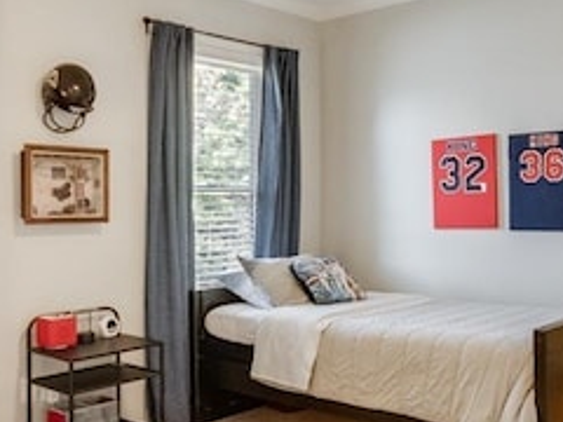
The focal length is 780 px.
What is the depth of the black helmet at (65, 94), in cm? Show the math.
Edge pixels: (68, 62), (68, 133)
Physical span: about 33.4 cm
Span in pixels = 133 - 62 = 71 px
Depth = focal length * physical span / span in pixels = 780 * 33.4 / 71 = 366.9 cm
